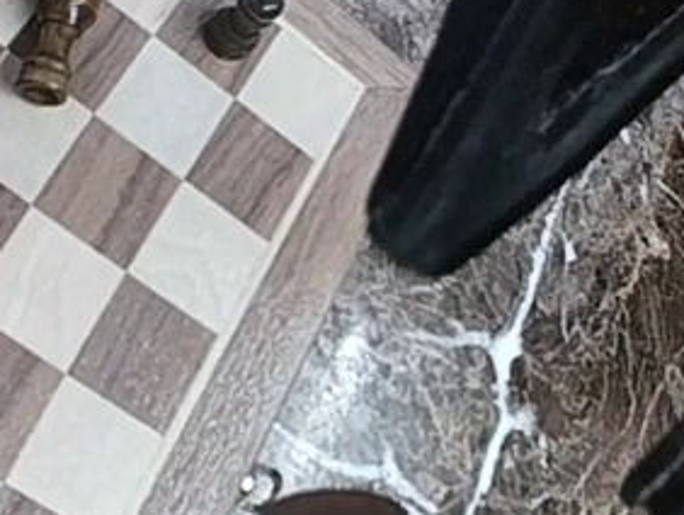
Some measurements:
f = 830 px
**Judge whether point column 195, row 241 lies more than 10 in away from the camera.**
No.

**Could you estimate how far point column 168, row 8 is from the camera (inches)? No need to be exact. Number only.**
9

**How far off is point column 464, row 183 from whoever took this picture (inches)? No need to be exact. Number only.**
3

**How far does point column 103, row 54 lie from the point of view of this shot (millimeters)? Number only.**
214

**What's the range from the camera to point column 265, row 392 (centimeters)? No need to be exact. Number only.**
22

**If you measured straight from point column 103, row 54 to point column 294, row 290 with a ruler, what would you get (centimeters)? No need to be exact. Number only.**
8

